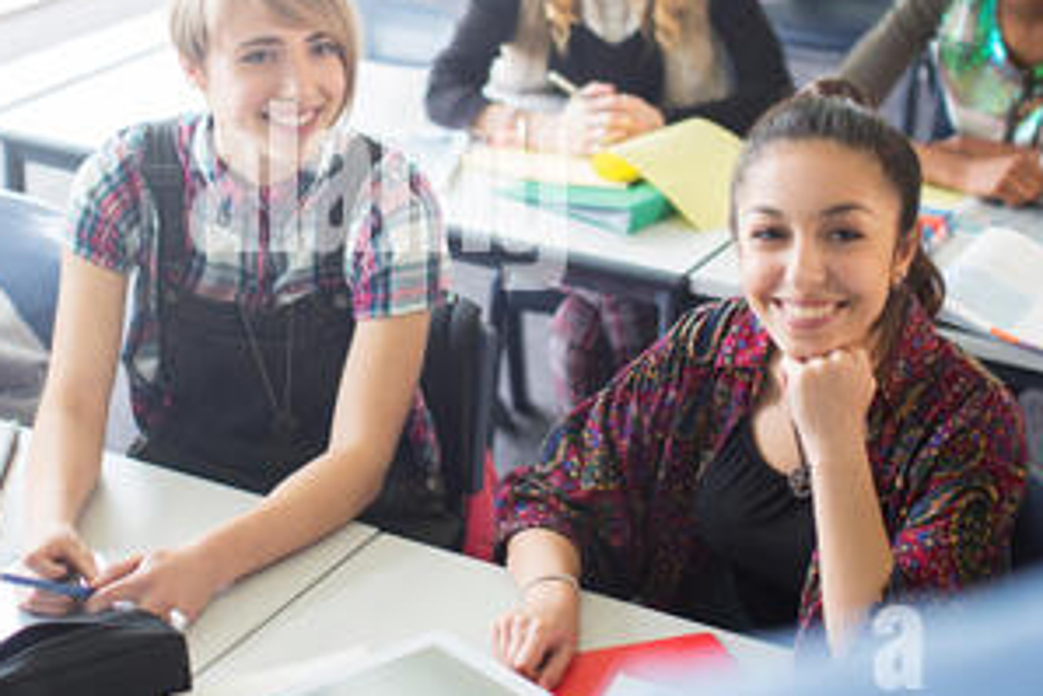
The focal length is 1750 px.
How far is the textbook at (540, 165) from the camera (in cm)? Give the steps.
Opposite edges: (462, 156), (639, 179)
Actual size ≈ 27.9 cm
Apparent size = sqrt((639 - 462)^2 + (179 - 156)^2) = 178 px
Depth = focal length * actual size / apparent size = 1750 * 27.9 / 178 = 274.3 cm
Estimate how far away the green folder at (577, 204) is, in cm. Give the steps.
Opposite edges: (510, 196), (666, 199)
Actual size ≈ 22.7 cm
Apparent size = sqrt((666 - 510)^2 + (199 - 196)^2) = 156 px
Depth = focal length * actual size / apparent size = 1750 * 22.7 / 156 = 254.6 cm
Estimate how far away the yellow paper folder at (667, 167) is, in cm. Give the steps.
Opposite edges: (613, 146), (727, 227)
Actual size ≈ 20.9 cm
Apparent size = sqrt((727 - 613)^2 + (227 - 146)^2) = 140 px
Depth = focal length * actual size / apparent size = 1750 * 20.9 / 140 = 261.2 cm
